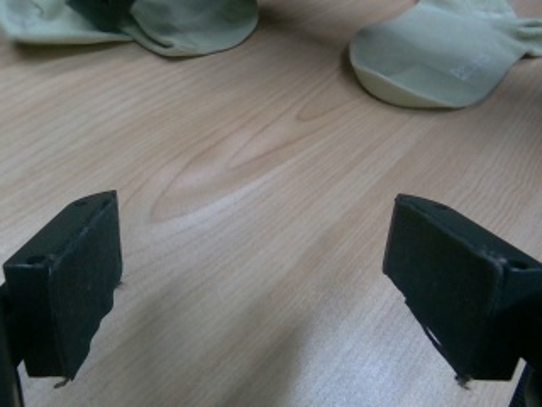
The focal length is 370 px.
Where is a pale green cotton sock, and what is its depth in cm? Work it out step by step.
Pixel: (178, 27)
Endpoints: (2, 27), (253, 27)
Size in pixels = 253 - 2 = 251 px
Physical size ≈ 12.6 cm
Depth = focal length × physical size / size in pixels = 370 × 12.6 / 251 = 18.6 cm
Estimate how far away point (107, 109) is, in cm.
16.3
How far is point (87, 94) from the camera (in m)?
0.17
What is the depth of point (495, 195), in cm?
16.9
